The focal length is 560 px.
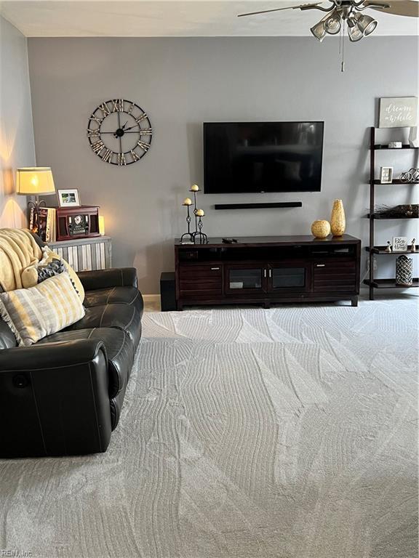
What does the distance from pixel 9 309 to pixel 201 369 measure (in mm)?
1351

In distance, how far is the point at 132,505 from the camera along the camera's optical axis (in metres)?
2.26

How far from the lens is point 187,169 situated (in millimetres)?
5578

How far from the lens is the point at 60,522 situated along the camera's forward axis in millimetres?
2162

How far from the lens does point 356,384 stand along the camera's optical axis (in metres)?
3.43

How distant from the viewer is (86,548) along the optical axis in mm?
2012

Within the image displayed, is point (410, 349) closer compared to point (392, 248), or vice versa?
point (410, 349)

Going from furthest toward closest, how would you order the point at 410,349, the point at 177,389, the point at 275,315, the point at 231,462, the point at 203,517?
1. the point at 275,315
2. the point at 410,349
3. the point at 177,389
4. the point at 231,462
5. the point at 203,517

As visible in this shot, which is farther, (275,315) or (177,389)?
(275,315)

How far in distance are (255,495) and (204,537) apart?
1.08 ft

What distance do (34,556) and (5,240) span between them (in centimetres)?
213

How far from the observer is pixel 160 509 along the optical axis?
7.32 feet

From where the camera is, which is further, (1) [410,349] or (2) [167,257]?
(2) [167,257]

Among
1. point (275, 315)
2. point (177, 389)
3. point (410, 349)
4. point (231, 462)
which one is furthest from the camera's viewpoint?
point (275, 315)

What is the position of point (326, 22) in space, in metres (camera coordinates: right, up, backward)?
(0.66, 1.45, -3.14)

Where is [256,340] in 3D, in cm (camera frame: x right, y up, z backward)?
(37, -48, -436)

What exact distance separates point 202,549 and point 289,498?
0.46m

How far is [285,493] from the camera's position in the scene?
2.31 metres

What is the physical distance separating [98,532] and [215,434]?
0.89m

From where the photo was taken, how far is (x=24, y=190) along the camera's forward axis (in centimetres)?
470

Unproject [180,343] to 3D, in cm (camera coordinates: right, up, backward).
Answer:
(-22, -50, -432)

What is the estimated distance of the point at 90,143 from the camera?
17.9ft

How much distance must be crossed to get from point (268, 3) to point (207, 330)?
267cm
